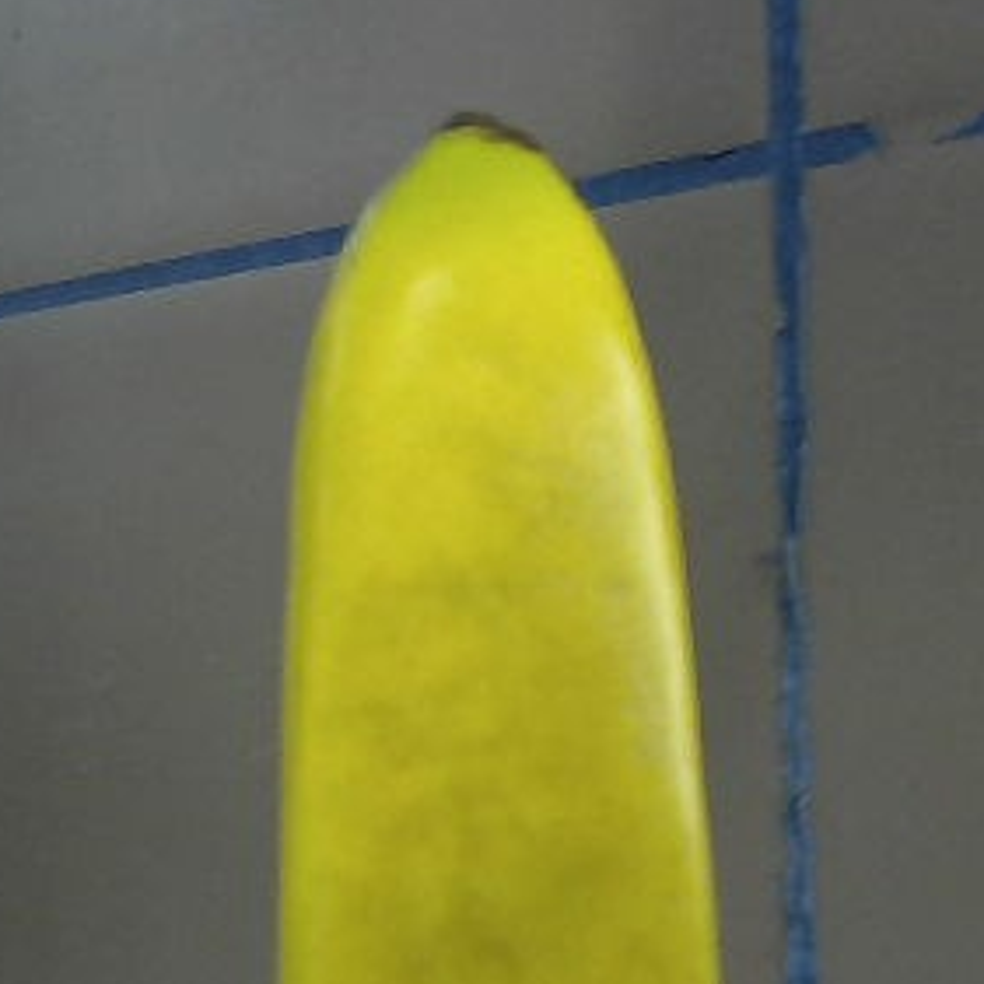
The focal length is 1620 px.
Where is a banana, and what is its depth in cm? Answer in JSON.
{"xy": [499, 968], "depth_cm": 11.8}
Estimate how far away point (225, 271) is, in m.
0.567
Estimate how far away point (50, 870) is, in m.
0.592
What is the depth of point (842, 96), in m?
0.431
